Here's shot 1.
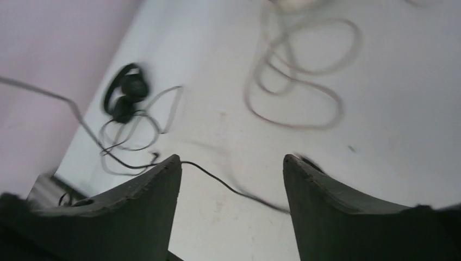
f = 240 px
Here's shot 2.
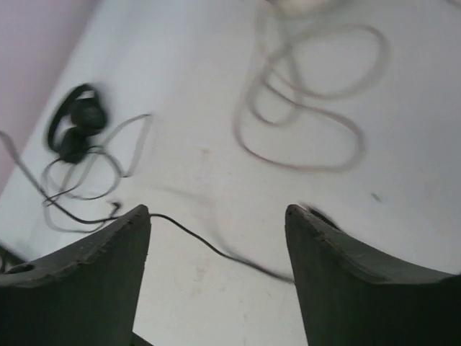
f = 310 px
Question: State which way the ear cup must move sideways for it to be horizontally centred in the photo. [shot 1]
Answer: right

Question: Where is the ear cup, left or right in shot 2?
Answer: left

